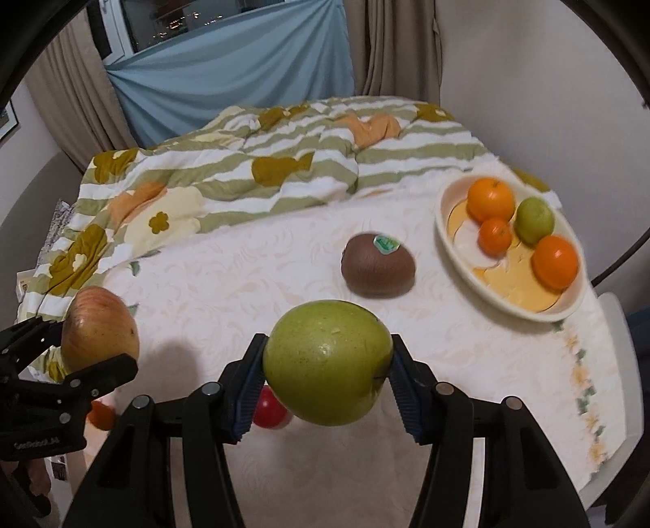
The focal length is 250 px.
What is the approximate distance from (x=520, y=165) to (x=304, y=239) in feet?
3.008

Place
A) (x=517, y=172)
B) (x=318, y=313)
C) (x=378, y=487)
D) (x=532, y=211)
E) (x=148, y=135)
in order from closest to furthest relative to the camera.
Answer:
(x=318, y=313) < (x=378, y=487) < (x=532, y=211) < (x=517, y=172) < (x=148, y=135)

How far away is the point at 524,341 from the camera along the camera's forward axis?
171 millimetres

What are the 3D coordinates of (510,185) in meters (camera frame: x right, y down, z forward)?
(0.238, -0.119, 0.240)

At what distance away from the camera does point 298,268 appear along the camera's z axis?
24.2cm

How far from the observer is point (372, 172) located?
0.620m

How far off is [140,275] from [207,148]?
2.116ft

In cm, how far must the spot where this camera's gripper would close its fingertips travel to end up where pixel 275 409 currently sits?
7.0

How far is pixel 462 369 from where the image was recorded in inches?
6.73

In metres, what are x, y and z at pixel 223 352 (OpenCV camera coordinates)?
(-0.091, 0.067, 0.203)

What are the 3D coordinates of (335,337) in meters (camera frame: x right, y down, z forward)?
(0.003, 0.021, 0.086)

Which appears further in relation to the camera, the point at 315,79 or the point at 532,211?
the point at 315,79

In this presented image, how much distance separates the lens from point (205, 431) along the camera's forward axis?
0.177 ft

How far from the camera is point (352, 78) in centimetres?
106.2

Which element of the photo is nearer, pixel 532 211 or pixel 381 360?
pixel 381 360

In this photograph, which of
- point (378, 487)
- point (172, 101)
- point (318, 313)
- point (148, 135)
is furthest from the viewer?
point (148, 135)

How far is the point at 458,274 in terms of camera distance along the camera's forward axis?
21.8 cm

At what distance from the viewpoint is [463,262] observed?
18.5 centimetres

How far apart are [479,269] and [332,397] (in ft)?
0.664

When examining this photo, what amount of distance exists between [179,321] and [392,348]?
0.719 ft

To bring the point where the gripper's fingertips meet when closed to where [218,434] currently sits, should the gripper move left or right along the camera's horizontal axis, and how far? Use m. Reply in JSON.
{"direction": "left", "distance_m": 0.033}

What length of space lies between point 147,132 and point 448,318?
5.510 feet

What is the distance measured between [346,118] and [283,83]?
0.675 meters

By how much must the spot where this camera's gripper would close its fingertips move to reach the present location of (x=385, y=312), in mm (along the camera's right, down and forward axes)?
(50, -7, 78)

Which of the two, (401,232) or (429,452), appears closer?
(429,452)

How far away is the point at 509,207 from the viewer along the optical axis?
20.4 centimetres

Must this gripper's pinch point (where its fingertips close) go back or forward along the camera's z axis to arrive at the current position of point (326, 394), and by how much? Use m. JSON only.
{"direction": "back", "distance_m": 0.046}
